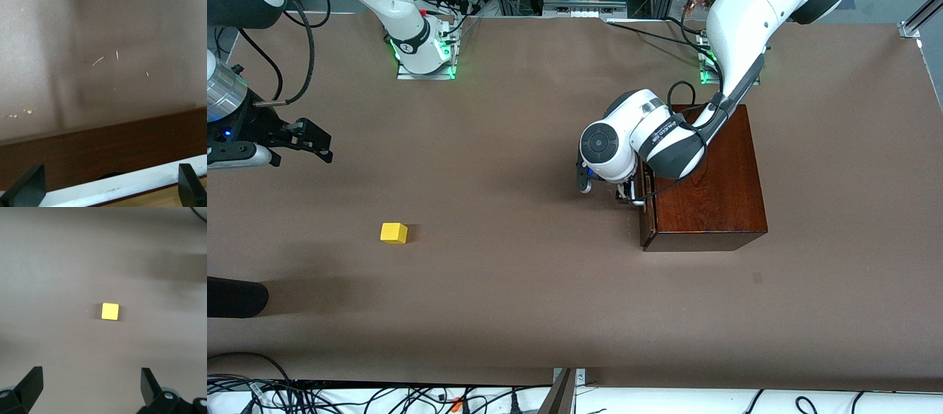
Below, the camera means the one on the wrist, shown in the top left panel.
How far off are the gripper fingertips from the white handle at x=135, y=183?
Roughly 0.9 inches

